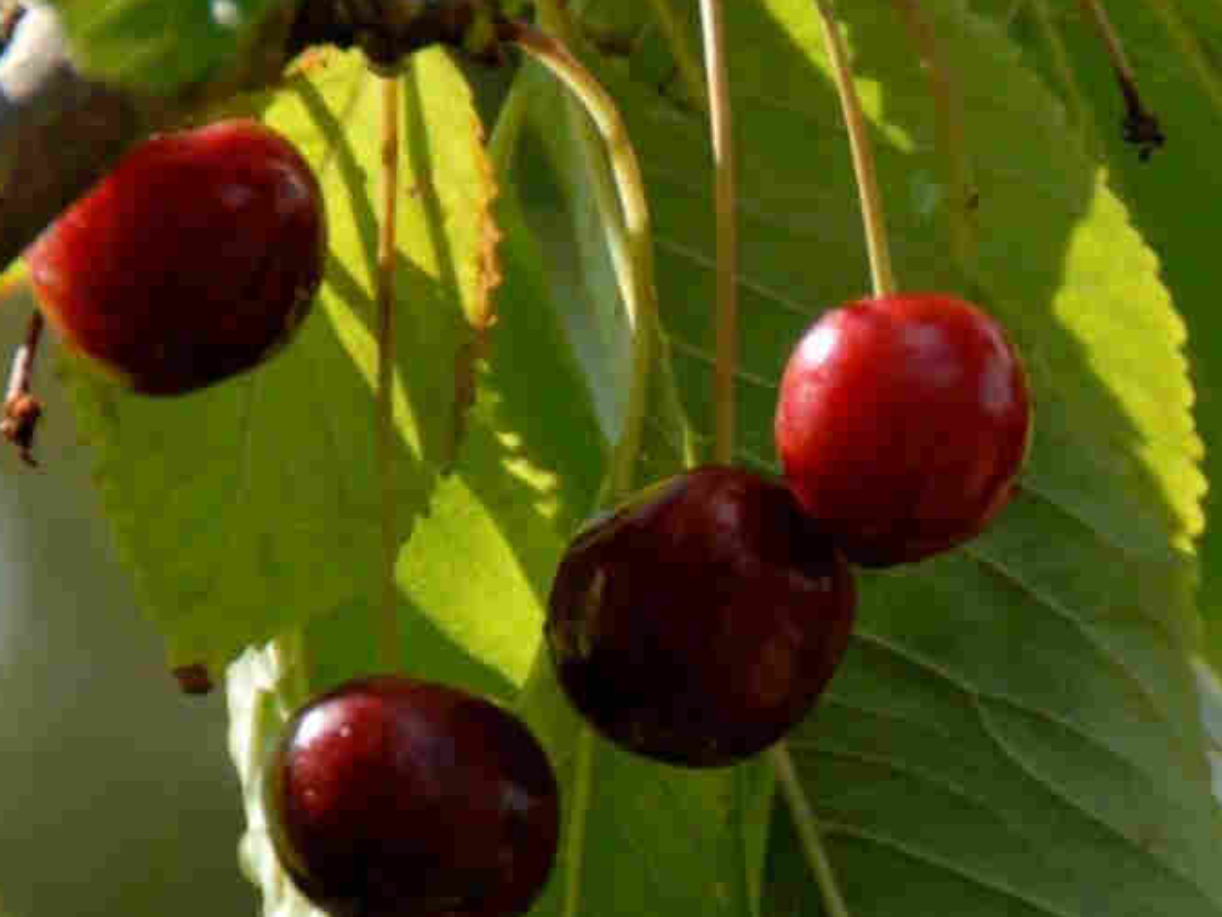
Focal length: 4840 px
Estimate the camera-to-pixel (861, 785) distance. 32.5 centimetres
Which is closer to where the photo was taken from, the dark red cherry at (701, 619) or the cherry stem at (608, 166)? the dark red cherry
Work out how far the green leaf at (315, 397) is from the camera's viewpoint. 32.3 centimetres
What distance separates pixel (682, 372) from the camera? 33.1 centimetres
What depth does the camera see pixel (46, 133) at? 23.3 centimetres
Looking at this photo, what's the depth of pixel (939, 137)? 32.8 centimetres
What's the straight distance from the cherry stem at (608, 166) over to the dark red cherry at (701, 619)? 5.3 centimetres
